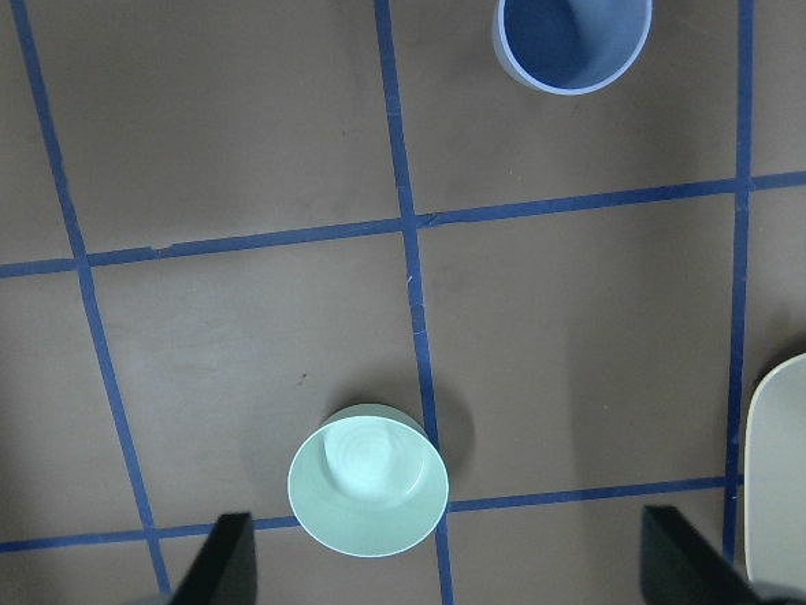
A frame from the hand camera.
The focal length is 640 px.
<question>What's the approach-axis offset to the mint green bowl seen at (x=368, y=479) from the fingertips?</question>
<answer>Approximately 13.4 in</answer>
<question>Side offset from my fingertips to the mint green bowl seen at (x=368, y=479)?</question>
<answer>Left: 1.4 in</answer>
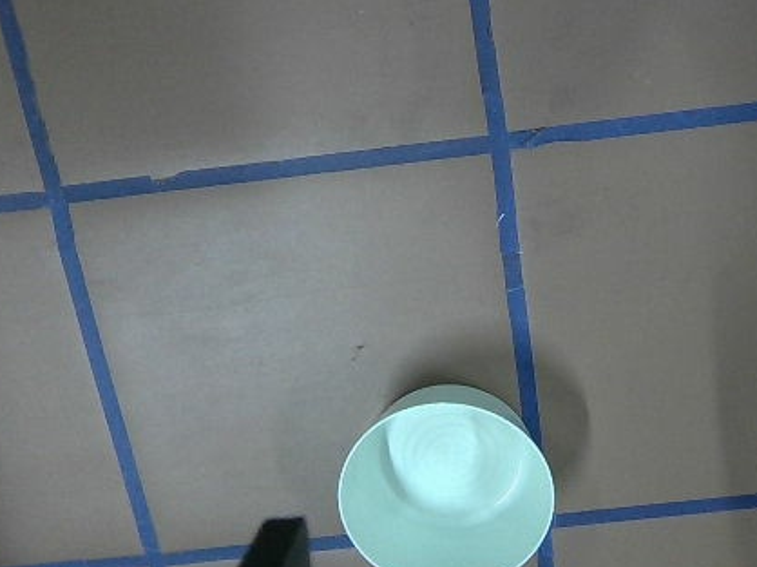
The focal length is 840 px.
<question>What's the approach-axis offset to the mint green bowl seen at (x=448, y=486) from the fingertips?</question>
<answer>Approximately 13.1 in</answer>
<question>Side offset from my fingertips to the mint green bowl seen at (x=448, y=486)?</question>
<answer>Left: 1.7 in</answer>
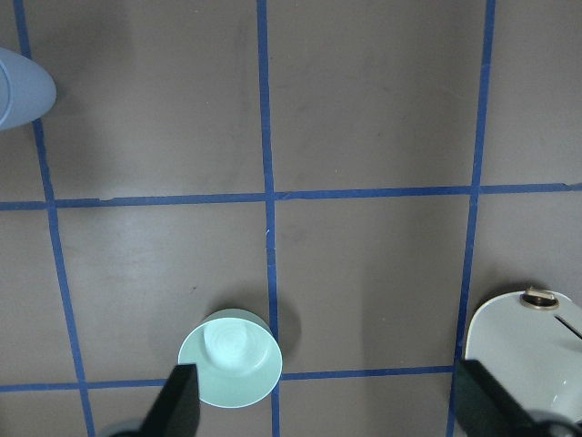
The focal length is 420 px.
<question>What's the approach-axis offset to the mint green bowl seen at (x=233, y=350) from the fingertips?</question>
<answer>Approximately 13.8 in</answer>
<question>Side offset from my fingertips to the mint green bowl seen at (x=233, y=350)?</question>
<answer>Left: 3.4 in</answer>
